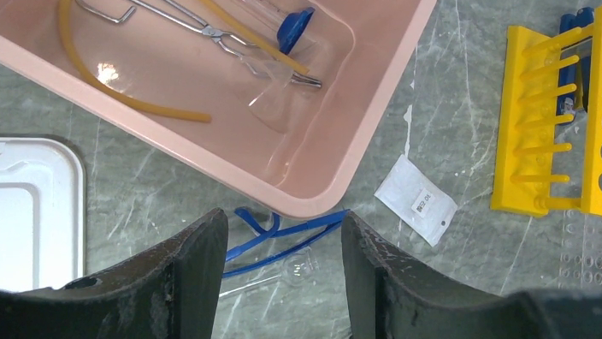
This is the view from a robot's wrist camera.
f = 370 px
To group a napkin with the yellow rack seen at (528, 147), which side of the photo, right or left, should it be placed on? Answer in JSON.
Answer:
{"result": "right"}
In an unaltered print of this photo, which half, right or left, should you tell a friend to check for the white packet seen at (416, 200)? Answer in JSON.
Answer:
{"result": "right"}
